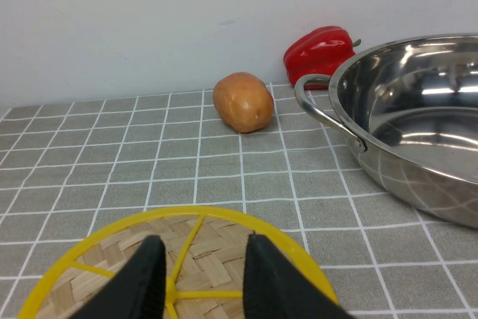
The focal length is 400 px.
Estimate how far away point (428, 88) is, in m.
0.43
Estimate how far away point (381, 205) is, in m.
0.33
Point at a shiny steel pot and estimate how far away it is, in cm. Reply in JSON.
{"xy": [404, 85], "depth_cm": 43.3}
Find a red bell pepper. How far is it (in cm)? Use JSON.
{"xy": [315, 56], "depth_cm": 48.4}
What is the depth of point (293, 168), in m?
0.39
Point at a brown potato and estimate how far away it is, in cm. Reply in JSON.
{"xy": [242, 99], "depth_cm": 42.8}
